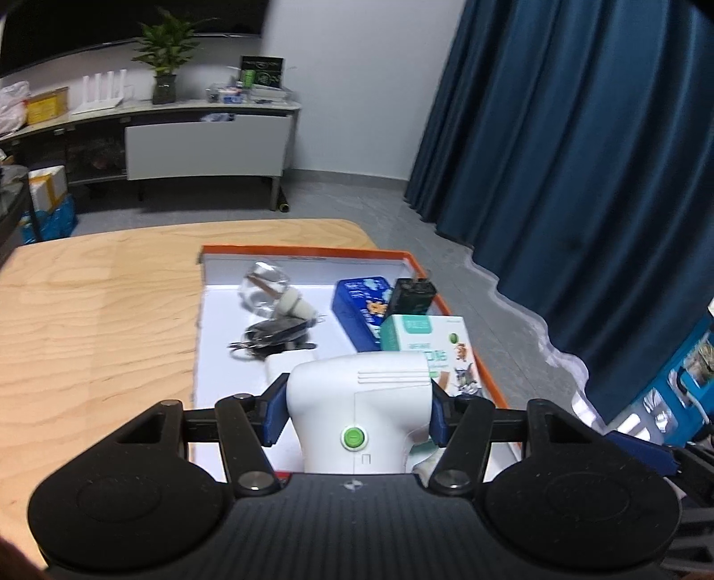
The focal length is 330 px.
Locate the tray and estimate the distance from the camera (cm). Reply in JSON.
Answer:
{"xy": [313, 252], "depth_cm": 34.8}

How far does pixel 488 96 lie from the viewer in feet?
3.658

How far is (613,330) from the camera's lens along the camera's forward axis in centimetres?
83.4

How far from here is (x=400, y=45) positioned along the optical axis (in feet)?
4.132

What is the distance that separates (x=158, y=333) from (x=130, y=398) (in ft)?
0.241

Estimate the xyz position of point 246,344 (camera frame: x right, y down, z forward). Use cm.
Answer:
(-9.0, 3.2, 26.5)

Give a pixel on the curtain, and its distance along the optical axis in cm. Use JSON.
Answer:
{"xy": [580, 156], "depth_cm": 83.2}

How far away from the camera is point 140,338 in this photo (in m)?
0.262

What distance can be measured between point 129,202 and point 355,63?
4.022ft

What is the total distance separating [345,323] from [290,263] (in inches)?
3.45

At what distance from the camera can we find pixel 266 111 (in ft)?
3.474

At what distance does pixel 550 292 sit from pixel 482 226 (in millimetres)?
442

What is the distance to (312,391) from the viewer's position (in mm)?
118

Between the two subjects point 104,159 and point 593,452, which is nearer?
point 593,452

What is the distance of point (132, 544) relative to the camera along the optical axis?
0.114 feet

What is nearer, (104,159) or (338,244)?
(338,244)

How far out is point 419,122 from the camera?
63.04 inches

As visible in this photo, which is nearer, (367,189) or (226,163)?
(226,163)

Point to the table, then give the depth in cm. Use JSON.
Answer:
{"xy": [89, 321], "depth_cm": 25.7}

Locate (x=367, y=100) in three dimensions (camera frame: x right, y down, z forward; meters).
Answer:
(0.064, -1.027, 1.452)
